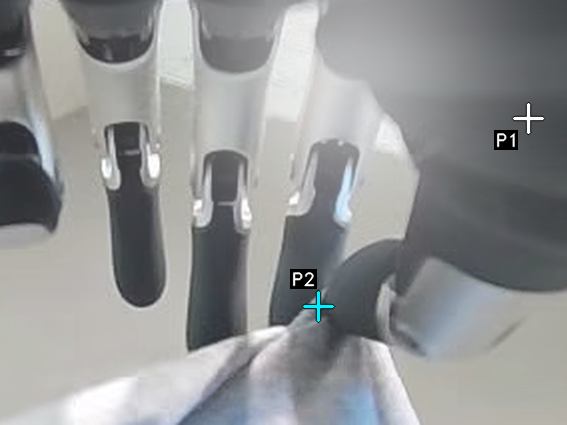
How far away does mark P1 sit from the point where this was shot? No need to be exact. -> 7 cm.
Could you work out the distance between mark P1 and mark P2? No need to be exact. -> 8 cm.
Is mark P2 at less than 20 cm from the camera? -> Yes.
